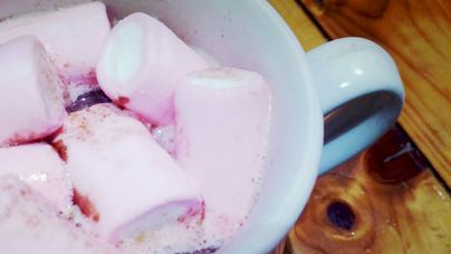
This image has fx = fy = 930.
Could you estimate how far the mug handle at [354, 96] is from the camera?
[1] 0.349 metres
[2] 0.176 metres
2

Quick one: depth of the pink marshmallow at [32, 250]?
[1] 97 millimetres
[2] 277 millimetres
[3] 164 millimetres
3

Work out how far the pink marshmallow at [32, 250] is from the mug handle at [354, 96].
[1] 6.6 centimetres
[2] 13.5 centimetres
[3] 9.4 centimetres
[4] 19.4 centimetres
1

